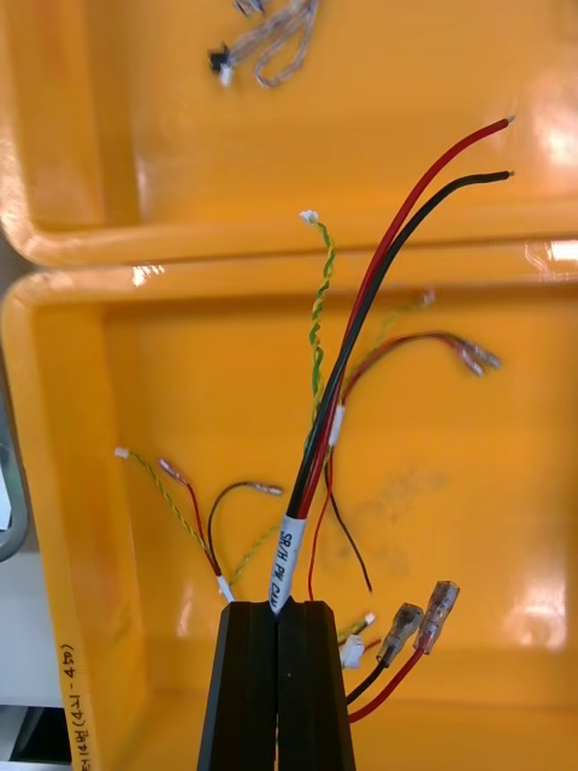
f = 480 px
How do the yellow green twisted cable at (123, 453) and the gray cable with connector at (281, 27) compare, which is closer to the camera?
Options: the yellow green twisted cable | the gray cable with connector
the gray cable with connector
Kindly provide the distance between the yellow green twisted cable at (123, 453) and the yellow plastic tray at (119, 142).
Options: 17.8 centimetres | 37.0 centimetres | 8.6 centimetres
17.8 centimetres
